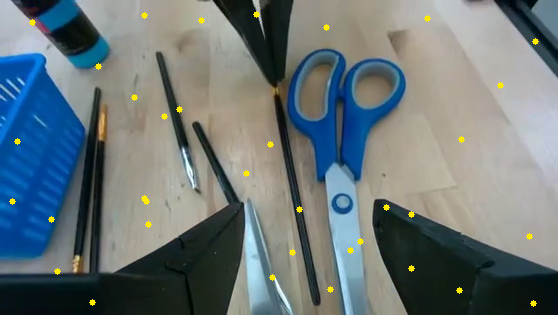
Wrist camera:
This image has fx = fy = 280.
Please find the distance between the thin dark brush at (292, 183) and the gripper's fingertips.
Approximately 56 mm
